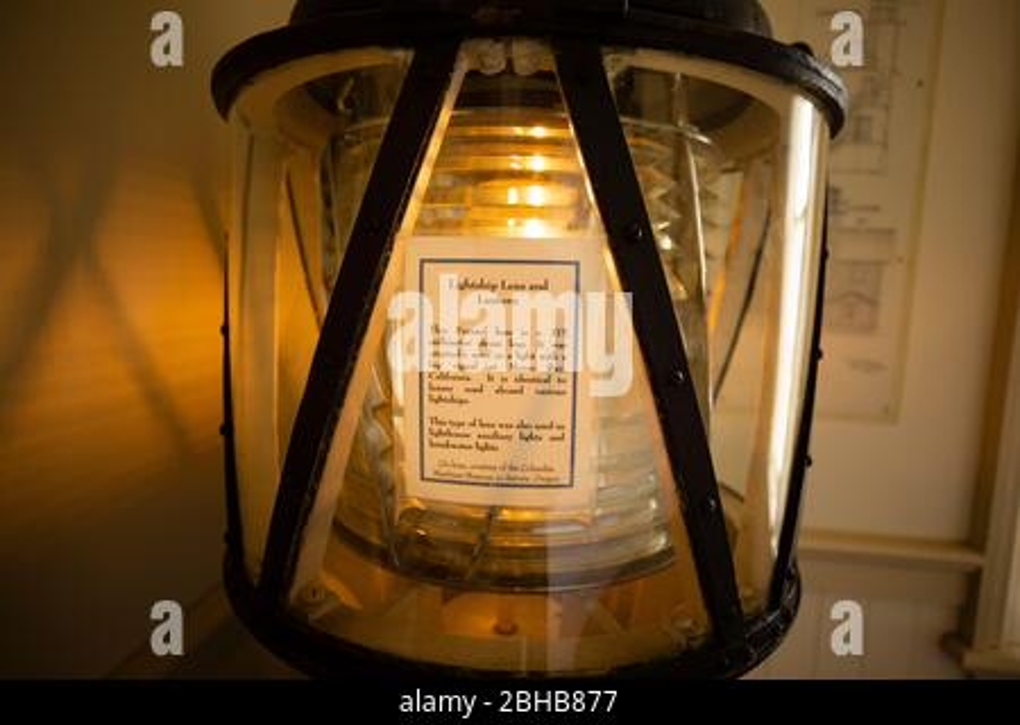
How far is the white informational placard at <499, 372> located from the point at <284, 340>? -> 11 in
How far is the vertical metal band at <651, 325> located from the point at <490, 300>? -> 5 in
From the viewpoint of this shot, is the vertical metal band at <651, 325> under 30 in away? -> yes
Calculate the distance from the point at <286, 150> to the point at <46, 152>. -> 9 in
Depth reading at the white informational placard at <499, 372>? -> 23 in
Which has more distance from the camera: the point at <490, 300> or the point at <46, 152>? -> the point at <46, 152>
